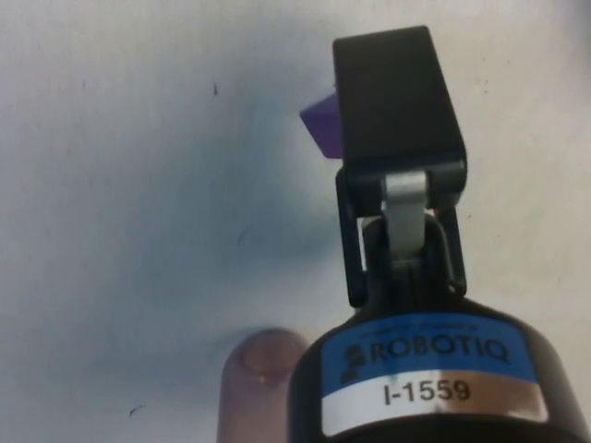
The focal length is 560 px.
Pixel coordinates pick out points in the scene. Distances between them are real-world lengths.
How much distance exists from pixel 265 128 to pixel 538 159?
0.14 meters

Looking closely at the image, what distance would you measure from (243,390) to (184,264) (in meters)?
0.08

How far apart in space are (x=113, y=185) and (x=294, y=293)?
0.399 ft

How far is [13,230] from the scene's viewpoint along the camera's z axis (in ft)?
0.97

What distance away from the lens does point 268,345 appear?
355mm

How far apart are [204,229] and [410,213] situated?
181mm

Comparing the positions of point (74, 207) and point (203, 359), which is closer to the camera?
point (74, 207)

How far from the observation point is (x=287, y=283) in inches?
13.12

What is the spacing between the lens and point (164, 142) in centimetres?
27.1

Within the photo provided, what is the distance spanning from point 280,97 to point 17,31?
0.11 meters

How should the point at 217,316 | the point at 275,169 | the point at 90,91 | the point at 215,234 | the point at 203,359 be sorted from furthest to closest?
1. the point at 203,359
2. the point at 217,316
3. the point at 215,234
4. the point at 275,169
5. the point at 90,91

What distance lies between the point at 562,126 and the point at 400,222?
0.592ft

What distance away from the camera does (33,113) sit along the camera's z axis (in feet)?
0.85

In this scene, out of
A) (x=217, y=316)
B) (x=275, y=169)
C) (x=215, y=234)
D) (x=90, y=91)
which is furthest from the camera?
(x=217, y=316)

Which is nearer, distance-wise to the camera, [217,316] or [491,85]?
[491,85]

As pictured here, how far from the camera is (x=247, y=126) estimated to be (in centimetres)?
26.9

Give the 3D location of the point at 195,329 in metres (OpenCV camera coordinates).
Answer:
(-0.064, 0.061, 0.351)

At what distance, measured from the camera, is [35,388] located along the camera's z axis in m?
0.38

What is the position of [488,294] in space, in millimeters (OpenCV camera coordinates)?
(118, 39, 350)

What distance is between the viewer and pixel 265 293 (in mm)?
336

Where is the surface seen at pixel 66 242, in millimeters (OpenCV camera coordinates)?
(-124, 6, 304)

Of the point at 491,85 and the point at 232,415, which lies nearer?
the point at 491,85

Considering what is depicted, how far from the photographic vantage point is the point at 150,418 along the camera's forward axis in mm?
403
